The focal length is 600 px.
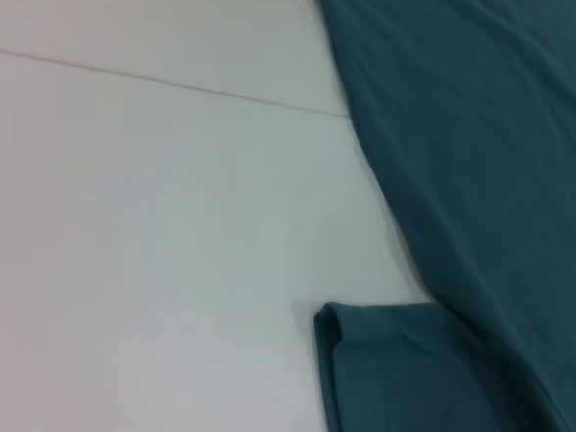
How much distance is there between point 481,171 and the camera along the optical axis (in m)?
0.363

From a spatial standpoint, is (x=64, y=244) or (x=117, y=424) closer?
(x=117, y=424)

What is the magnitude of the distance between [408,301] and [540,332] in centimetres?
6.5

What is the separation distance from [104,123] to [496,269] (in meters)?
0.209

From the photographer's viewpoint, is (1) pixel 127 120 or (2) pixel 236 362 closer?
(2) pixel 236 362

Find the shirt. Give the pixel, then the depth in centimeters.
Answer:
(478, 165), 36.7 centimeters

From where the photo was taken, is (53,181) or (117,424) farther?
(53,181)

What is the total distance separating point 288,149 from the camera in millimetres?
323

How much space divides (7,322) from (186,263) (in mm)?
72

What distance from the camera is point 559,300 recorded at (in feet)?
1.004

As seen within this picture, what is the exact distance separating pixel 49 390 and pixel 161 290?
0.057m

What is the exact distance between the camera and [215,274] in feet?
0.835

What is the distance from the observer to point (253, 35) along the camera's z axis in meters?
0.381

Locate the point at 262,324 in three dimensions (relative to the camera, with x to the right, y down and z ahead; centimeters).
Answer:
(-1.1, 4.5, 24.6)

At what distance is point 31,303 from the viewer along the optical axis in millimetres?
220

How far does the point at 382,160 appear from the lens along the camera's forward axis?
13.42 inches

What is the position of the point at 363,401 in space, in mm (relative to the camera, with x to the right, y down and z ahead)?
(30, 75, 240)

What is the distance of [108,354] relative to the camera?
8.55 inches
